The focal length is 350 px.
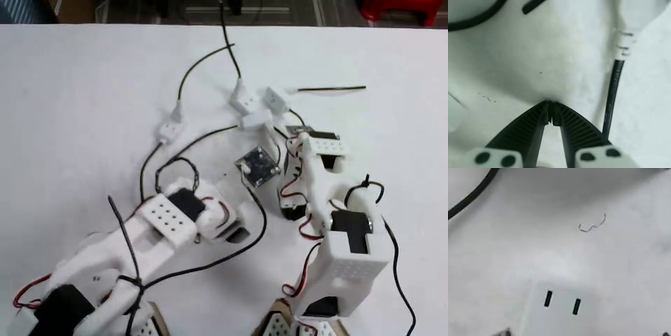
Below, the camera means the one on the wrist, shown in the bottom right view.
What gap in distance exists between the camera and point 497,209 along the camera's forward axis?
0.159 m

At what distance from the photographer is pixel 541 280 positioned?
0.161 meters

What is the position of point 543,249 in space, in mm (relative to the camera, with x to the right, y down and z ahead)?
(-7, -1, 161)

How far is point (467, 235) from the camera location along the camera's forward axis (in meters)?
0.159

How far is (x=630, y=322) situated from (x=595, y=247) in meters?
0.038

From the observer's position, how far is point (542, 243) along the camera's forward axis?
0.161 metres

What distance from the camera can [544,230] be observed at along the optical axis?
16.1 cm

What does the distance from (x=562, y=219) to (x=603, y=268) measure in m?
0.029

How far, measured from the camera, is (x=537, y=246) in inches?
6.34

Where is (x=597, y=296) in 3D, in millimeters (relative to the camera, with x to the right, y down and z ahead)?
(17, 20, 162)

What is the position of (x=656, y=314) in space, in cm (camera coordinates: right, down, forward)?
(4.4, 2.9, 16.3)

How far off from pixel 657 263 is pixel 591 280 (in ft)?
0.099

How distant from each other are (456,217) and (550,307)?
6.0 centimetres

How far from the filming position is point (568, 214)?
0.528ft

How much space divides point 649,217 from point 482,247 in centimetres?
7.7

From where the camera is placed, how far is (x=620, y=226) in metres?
0.162

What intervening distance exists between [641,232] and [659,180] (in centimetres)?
2.4

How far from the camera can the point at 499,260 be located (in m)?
0.161
